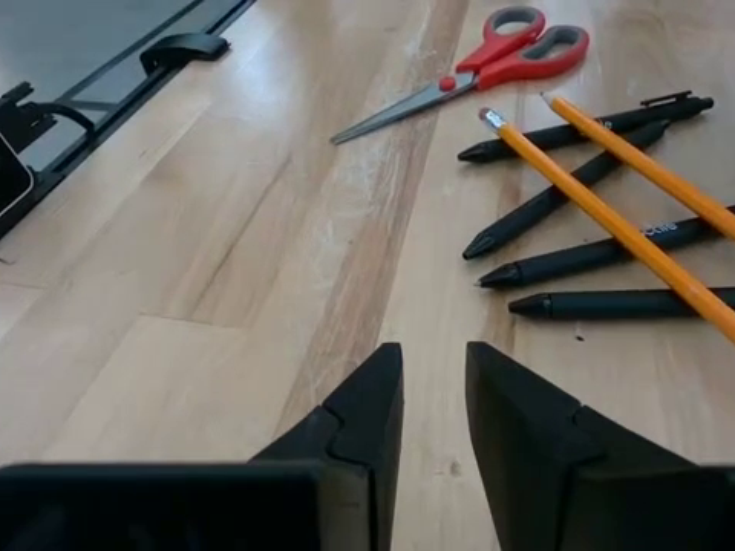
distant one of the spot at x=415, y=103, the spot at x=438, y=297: The spot at x=415, y=103.
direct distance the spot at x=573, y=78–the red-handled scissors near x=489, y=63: 5.2 cm.
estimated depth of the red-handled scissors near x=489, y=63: 29.8 cm.
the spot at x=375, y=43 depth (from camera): 35.1 cm.
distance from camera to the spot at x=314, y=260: 20.5 cm.
